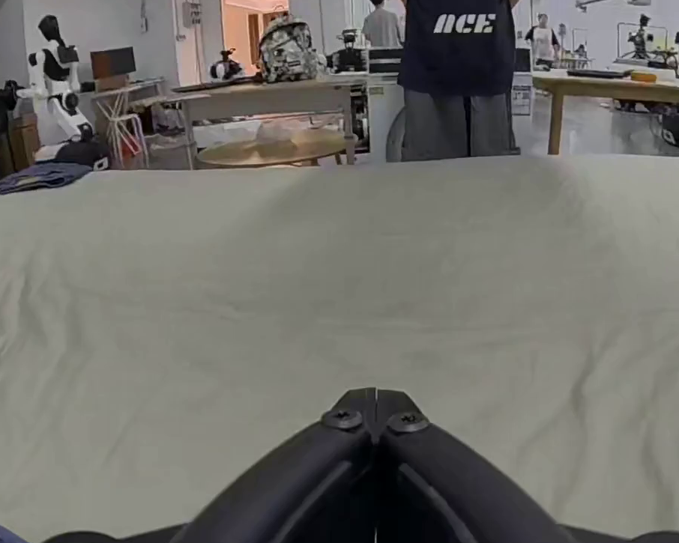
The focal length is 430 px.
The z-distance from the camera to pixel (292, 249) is 60 centimetres.
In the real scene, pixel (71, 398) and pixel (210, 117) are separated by 158 centimetres, point to point.
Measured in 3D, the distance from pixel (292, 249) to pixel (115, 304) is 25 centimetres.
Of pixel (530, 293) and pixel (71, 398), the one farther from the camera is pixel (530, 293).
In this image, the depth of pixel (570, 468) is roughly 26 centimetres.
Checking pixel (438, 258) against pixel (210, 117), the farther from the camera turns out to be pixel (210, 117).
